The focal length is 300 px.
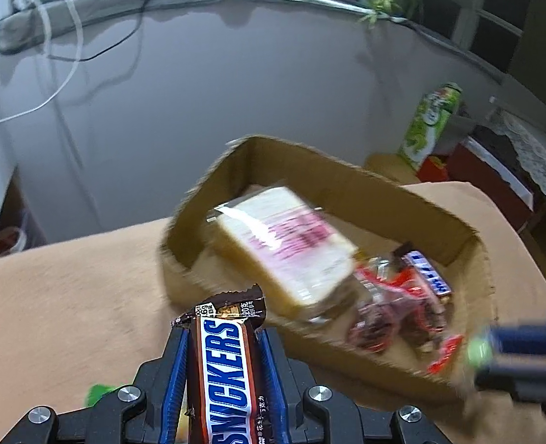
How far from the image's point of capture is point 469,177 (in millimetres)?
754

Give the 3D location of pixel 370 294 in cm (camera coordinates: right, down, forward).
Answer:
(6.8, 4.8, 19.6)

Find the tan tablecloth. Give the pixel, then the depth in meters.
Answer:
[33, 305], 0.181 meters

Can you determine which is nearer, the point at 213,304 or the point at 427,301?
the point at 213,304

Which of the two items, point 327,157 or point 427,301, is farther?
point 327,157

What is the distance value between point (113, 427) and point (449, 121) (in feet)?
3.28

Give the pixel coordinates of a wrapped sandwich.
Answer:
(279,246)

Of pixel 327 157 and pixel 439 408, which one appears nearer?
pixel 439 408

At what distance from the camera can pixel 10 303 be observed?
0.574 ft

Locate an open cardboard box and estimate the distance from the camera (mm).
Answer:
(334, 180), 290 mm

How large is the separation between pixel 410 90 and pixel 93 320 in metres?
0.95

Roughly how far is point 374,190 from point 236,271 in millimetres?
154

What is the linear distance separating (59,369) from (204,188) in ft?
0.57

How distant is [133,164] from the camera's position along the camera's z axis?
63.2 cm

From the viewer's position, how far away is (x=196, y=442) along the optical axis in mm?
76

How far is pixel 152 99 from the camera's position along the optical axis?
549 mm

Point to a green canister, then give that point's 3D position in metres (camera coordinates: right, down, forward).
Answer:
(429, 124), at (0.502, -0.315, 0.830)

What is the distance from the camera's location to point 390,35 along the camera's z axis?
626 mm

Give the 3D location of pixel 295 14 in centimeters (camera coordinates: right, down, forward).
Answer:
(6.6, -43.6, 52.6)

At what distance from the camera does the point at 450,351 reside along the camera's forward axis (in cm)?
20.2

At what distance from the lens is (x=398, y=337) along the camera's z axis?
0.22m
